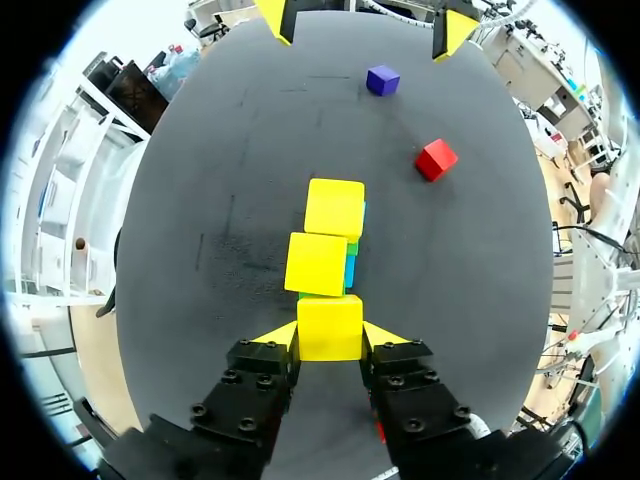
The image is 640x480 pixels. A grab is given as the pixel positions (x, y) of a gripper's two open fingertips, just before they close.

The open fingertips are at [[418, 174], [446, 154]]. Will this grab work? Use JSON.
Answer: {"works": true}

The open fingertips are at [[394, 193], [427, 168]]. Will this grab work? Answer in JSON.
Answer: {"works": false, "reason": "finger_hits_object"}

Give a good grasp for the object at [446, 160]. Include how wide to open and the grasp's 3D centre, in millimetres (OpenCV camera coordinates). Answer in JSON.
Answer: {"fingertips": [[415, 138], [449, 194]], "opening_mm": 75, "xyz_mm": [114, -88, 202]}

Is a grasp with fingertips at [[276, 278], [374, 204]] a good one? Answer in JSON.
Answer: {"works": true}

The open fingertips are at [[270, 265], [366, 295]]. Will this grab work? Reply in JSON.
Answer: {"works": true}

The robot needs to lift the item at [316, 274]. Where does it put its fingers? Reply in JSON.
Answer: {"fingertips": [[287, 230], [368, 254]]}

